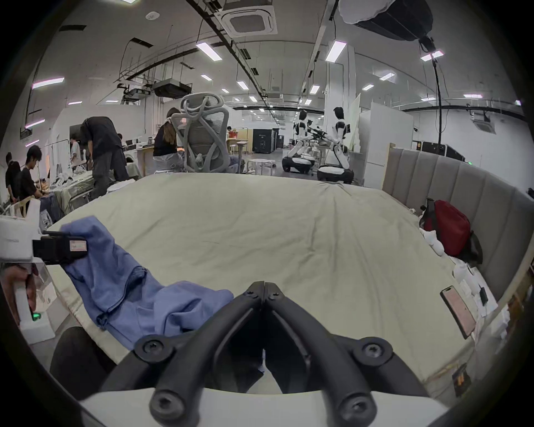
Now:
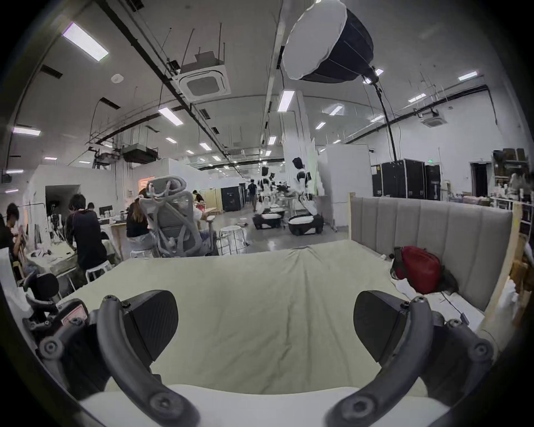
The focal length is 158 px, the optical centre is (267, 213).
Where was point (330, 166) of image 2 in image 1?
[371, 125]
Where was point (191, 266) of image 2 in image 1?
[216, 178]
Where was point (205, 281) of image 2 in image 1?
[228, 189]
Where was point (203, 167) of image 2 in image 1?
[237, 107]
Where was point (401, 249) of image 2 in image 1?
[434, 202]
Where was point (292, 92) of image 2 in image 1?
[343, 45]
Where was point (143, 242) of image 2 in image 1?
[169, 161]
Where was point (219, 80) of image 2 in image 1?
[266, 19]
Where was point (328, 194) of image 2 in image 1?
[363, 152]
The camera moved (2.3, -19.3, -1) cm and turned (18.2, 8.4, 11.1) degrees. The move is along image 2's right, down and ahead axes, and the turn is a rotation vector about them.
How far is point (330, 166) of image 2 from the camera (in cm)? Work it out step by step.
Same point in image 1: (371, 125)
Lens distortion: too large to triangulate
Depth ≈ 291.1 cm
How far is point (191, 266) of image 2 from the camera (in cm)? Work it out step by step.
Same point in image 1: (216, 178)
Lens distortion: too large to triangulate
Depth ≈ 96.0 cm
